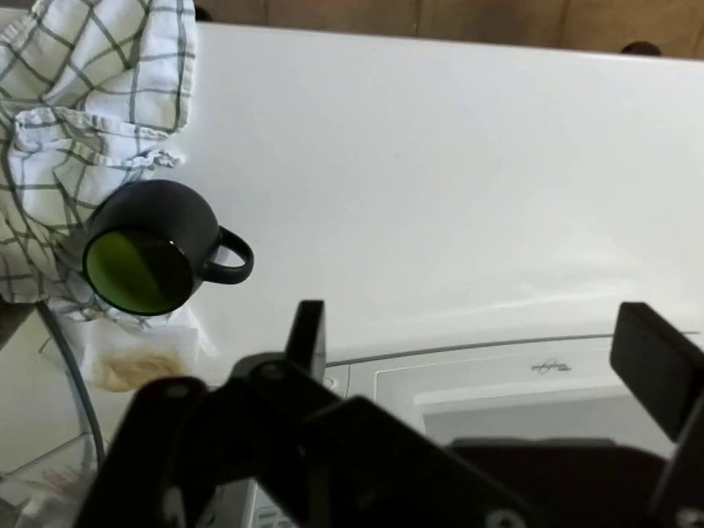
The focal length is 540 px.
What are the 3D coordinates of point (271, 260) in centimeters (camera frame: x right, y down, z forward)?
(-8.3, -0.3, 56.2)

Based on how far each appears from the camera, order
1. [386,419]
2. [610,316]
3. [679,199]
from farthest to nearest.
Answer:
[610,316]
[679,199]
[386,419]

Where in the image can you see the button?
[331,382]

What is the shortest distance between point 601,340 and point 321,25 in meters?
0.936

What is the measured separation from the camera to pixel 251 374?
115 mm

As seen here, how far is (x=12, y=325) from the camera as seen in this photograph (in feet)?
1.739

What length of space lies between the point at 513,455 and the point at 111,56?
0.499 metres

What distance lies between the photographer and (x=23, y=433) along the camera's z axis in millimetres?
695

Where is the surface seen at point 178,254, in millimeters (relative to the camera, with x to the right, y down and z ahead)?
(-138, -7, 431)

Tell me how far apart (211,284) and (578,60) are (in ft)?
1.356

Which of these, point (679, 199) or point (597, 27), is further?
point (597, 27)

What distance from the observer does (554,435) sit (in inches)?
21.00

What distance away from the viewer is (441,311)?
1.957 ft

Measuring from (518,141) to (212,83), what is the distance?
0.280 m

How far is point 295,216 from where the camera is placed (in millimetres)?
536

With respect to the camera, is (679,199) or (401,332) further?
(401,332)

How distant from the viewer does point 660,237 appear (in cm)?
54.6

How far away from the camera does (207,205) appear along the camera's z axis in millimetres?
501
